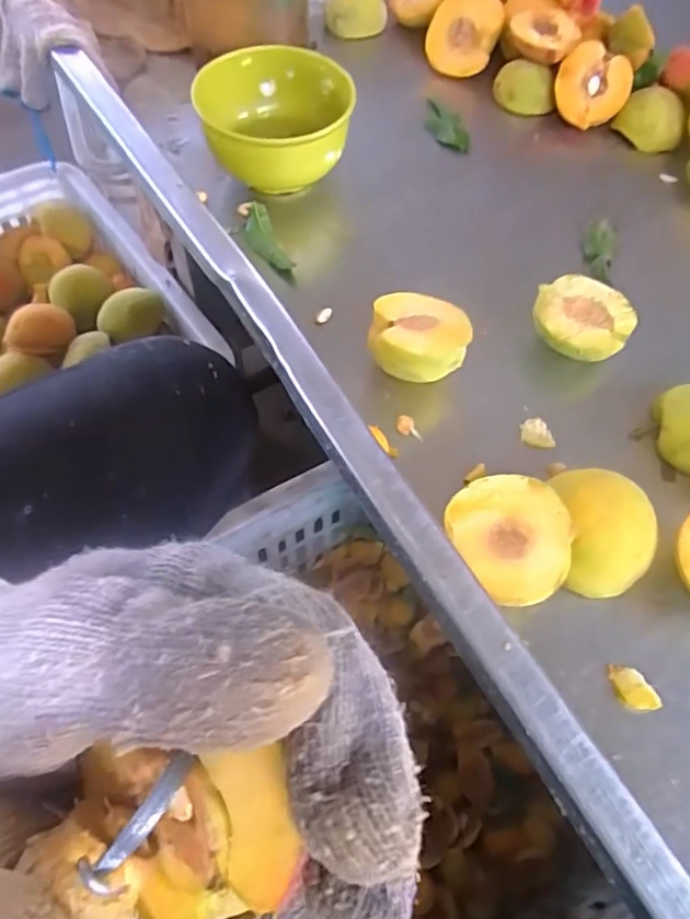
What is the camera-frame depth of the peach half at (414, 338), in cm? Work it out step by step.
Opposite edges: (367, 338), (472, 338)
True span across the view ≈ 6.3 cm
Span in the image = 472 - 367 = 105 px
Focal length ≈ 640 px
Depth = focal length * true span / span in the image = 640 * 6.3 / 105 = 38.4 cm
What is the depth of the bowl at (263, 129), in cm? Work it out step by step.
Opposite edges: (190, 100), (356, 100)
True span across the view ≈ 12.0 cm
Span in the image = 356 - 190 = 166 px
Depth = focal length * true span / span in the image = 640 * 12.0 / 166 = 46.3 cm
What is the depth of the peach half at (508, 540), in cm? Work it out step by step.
Opposite edges: (508, 474), (508, 607)
True span across the view ≈ 6.7 cm
Span in the image = 607 - 474 = 133 px
Depth = focal length * true span / span in the image = 640 * 6.7 / 133 = 32.2 cm
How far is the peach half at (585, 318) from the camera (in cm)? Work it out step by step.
Opposite edges: (532, 318), (637, 318)
True span across the view ≈ 6.6 cm
Span in the image = 637 - 532 = 105 px
Depth = focal length * true span / span in the image = 640 * 6.6 / 105 = 40.2 cm
